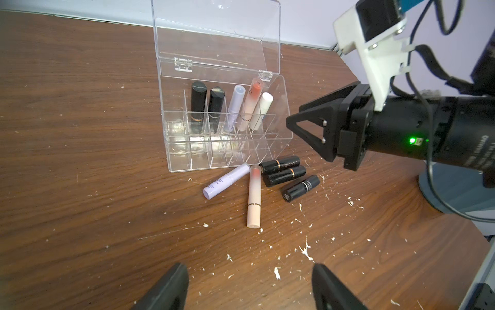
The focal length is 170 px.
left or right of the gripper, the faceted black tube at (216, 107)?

Left.

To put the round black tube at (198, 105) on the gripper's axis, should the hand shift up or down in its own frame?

Up.

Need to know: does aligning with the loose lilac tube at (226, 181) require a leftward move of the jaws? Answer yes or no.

Yes.

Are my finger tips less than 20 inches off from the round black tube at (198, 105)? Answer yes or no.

Yes.

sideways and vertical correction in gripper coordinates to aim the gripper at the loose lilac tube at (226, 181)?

3.1 centimetres left, 4.4 centimetres down.

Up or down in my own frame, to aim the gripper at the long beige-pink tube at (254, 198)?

Down.

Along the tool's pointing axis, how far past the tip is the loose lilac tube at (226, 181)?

Around 15.8 centimetres.

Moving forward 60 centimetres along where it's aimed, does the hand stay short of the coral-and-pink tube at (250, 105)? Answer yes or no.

No.

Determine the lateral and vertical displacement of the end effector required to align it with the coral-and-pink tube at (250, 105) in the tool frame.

0.5 centimetres right, 4.4 centimetres up.

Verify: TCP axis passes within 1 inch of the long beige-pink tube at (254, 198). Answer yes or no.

No.

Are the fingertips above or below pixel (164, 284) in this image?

Above.

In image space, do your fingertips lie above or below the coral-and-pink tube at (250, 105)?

Below.

